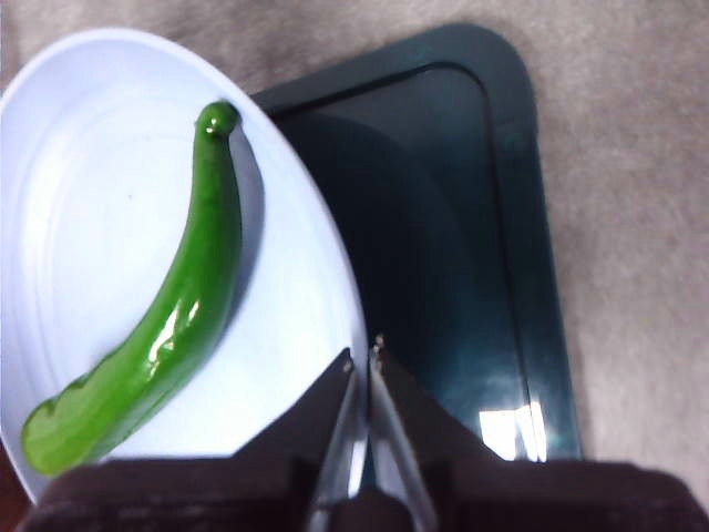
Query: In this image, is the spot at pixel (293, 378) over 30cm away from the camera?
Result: no
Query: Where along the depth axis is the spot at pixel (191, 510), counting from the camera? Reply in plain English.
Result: Seen from the camera, the spot at pixel (191, 510) lies at a depth of 5.3cm.
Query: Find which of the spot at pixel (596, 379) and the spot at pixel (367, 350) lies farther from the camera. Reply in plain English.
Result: In terms of distance to the camera, between the spot at pixel (596, 379) and the spot at pixel (367, 350) the larger belongs to the spot at pixel (596, 379).
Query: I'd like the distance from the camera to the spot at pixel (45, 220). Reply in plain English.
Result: The spot at pixel (45, 220) has a depth from the camera of 20.5cm.
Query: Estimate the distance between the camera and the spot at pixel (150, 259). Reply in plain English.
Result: From the viewpoint of this photo, the spot at pixel (150, 259) is 18.1cm away.
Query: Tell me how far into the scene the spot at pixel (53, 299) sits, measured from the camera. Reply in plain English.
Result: The range from the camera to the spot at pixel (53, 299) is 21.2cm.
